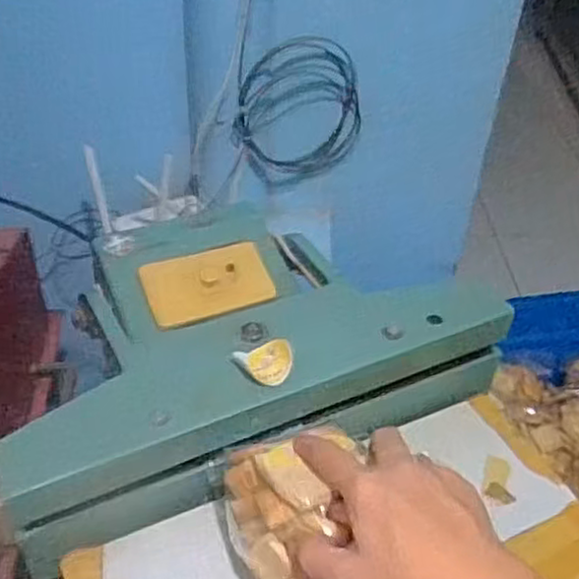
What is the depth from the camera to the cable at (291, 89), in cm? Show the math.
Edges: (297, 37), (296, 180)
Real span across the line of sight ≈ 20.4 cm
Span in pixels = sqrt((297 - 296)^2 + (180 - 37)^2) = 143 px
Focal length ≈ 720 px
Depth = focal length * real span / span in pixels = 720 * 20.4 / 143 = 102.7 cm
